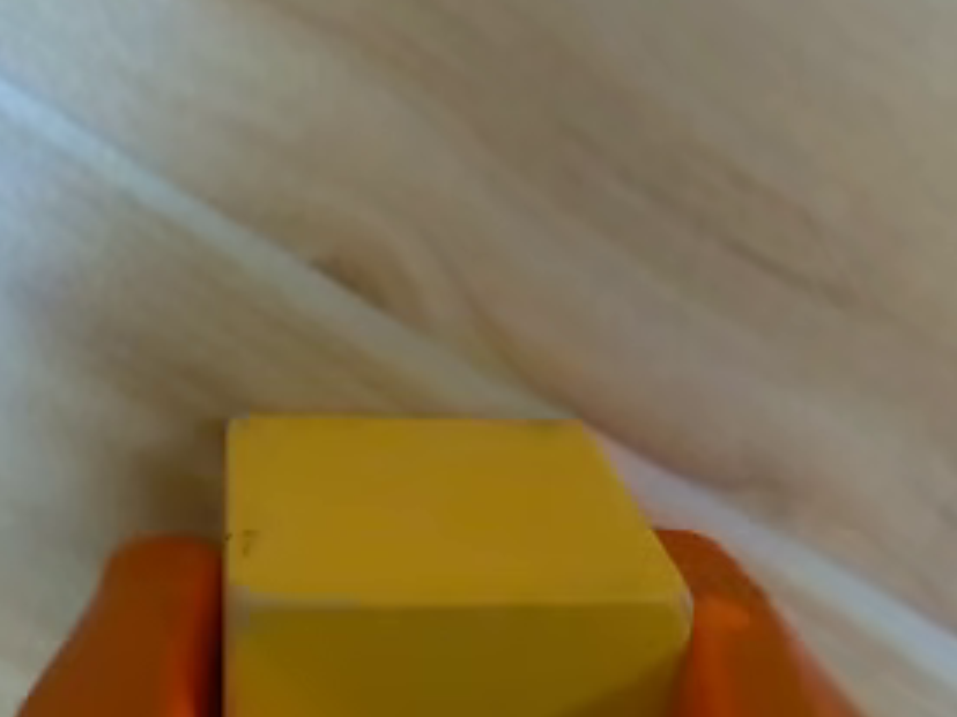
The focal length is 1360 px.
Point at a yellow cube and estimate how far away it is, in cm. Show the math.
Position in the image: (455, 597)
Endpoints: (226, 662), (674, 672)
Apparent span = √((674 - 226)² + (672 - 662)²) = 448 px
Physical span ≈ 3.9 cm
Distance = focal length × physical span / apparent span = 1360 × 3.9 / 448 = 11.8 cm
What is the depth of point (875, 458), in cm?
15.2
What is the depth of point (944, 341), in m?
0.147
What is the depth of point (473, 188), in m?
0.134
